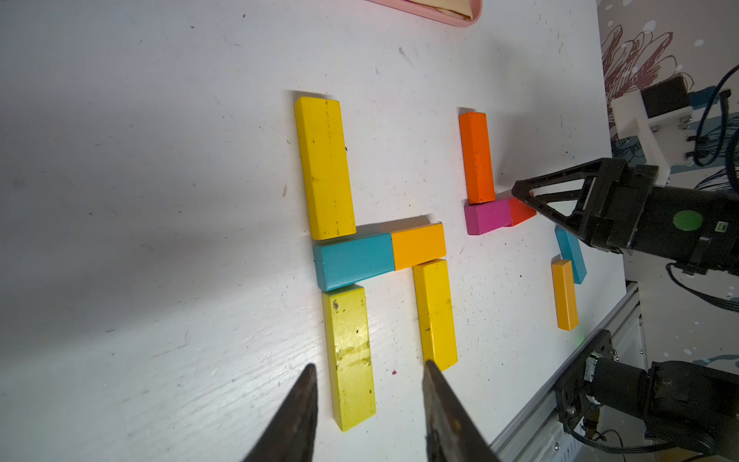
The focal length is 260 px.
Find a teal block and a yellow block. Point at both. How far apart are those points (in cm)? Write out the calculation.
Teal block: at (352, 260), depth: about 18.6 cm
Yellow block: at (316, 112), depth: about 17.6 cm
Difference in the image plane: about 9.8 cm
Depth difference = 18.6 - 17.6 = 1.0 cm
Total distance = sqrt(difference in the image plane^2 + depth difference^2) = sqrt(9.8^2 + 1.0^2) = 9.9 cm
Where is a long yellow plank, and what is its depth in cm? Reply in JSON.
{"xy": [429, 273], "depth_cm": 22.6}
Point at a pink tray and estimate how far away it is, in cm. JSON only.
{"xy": [440, 18], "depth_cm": 25.6}
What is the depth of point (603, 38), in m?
0.559
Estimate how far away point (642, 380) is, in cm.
35.4
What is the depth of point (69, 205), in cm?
12.2
